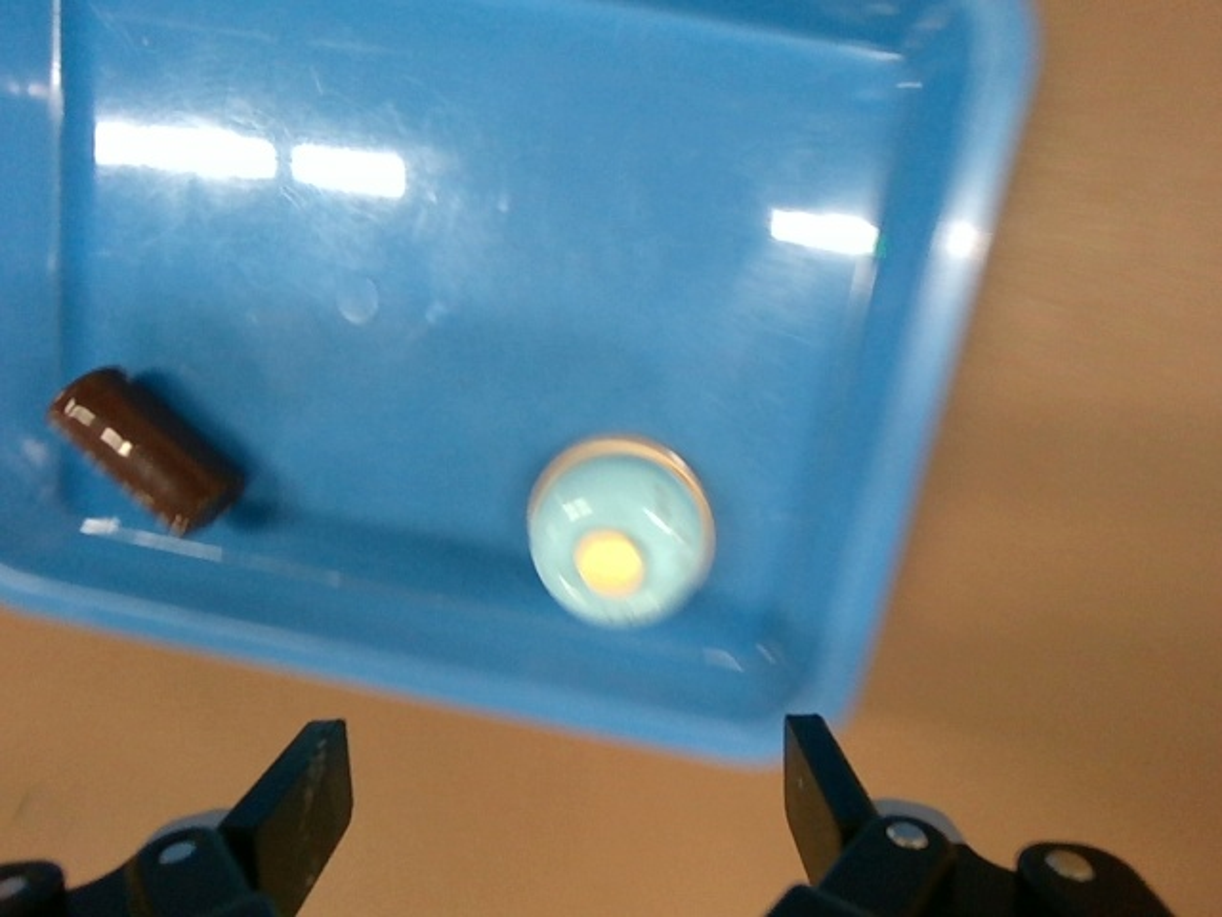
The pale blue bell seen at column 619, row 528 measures 0.063m across.
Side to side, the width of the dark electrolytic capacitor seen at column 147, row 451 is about 0.030m.
